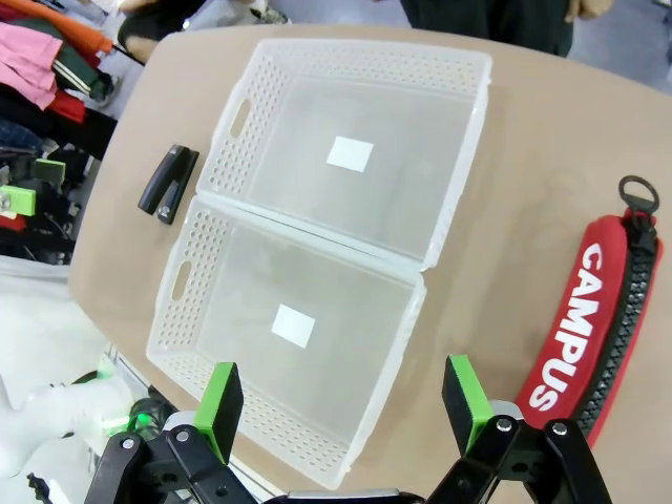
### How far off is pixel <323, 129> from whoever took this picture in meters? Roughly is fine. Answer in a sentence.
The estimated depth of pixel <323, 129> from the camera is 0.45 metres.

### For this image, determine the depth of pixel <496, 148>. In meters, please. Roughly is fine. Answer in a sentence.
From where the picture was taken, pixel <496, 148> is about 0.36 metres away.

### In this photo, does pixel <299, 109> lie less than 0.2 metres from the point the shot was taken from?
no

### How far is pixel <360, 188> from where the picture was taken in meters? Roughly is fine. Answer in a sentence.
Along the camera's viewing axis, pixel <360, 188> is 0.41 metres out.

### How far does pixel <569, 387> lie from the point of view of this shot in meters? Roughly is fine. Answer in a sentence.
Pixel <569, 387> appears at a camera distance of 0.25 metres.

